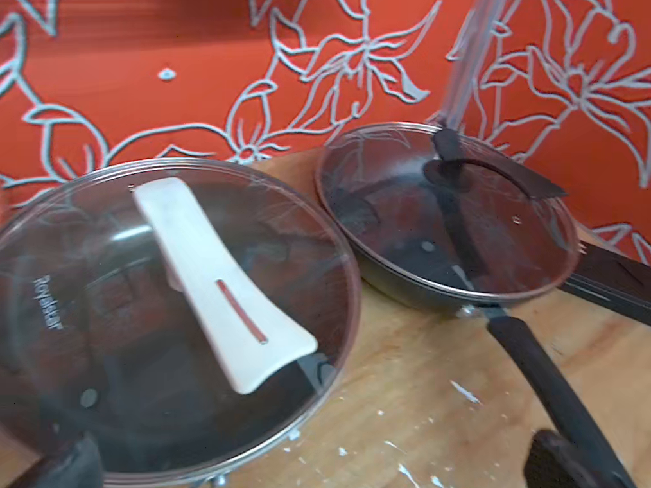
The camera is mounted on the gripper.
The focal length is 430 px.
the white pan handle at pixel (255, 335) along-axis offset from the gripper tips (cm): 14
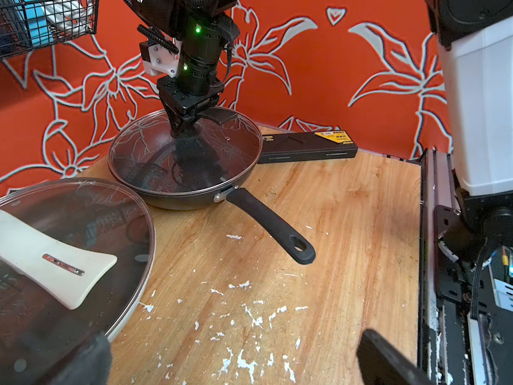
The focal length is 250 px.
the white pan handle at pixel (62, 267) along-axis offset from the gripper tips (cm): 13
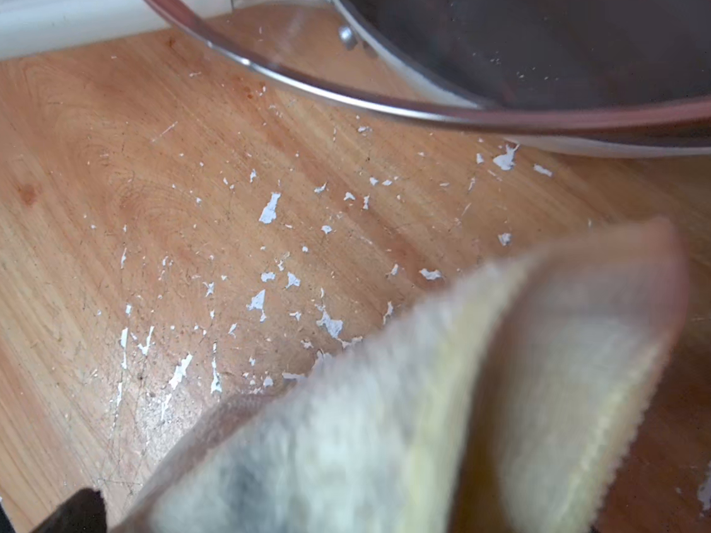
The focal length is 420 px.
the wooden board at pixel (28, 166) along-axis offset from the gripper tips (cm): 24
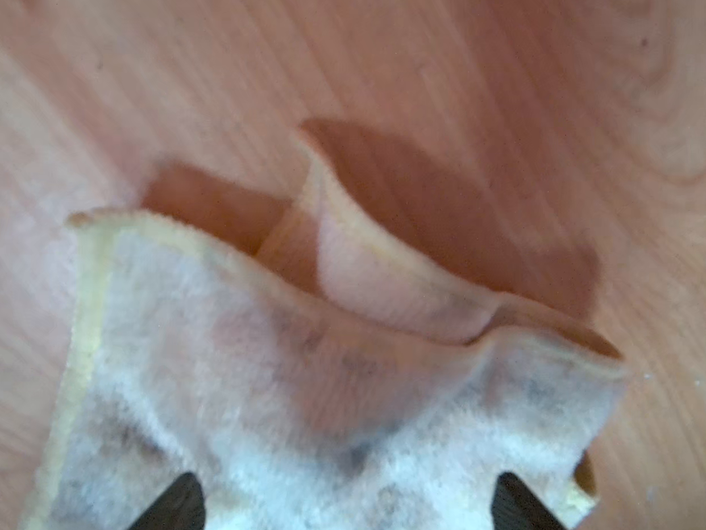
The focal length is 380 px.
the cream terry cloth at pixel (323, 375) along-axis offset from the gripper tips (cm): 2
